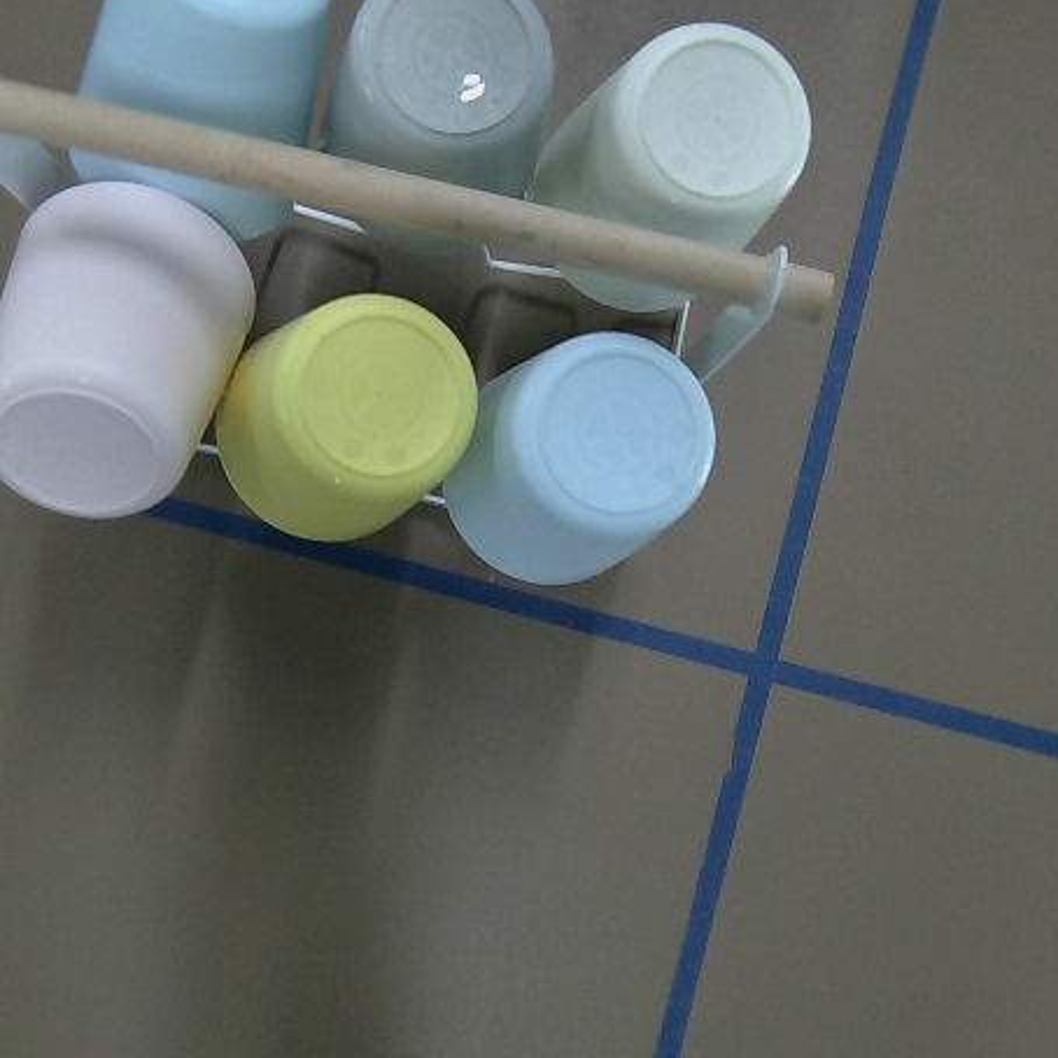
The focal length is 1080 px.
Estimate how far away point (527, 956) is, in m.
0.427
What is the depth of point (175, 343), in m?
0.306
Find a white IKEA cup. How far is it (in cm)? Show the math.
Position in the image: (124, 311)
Edge pixels: (58, 511), (164, 192)
Size in the image = sqrt((164 - 58)^2 + (511 - 192)^2) = 336 px
Actual size ≈ 9.9 cm
Distance = focal length * actual size / size in the image = 1080 * 9.9 / 336 = 31.8 cm
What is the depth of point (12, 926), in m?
0.422
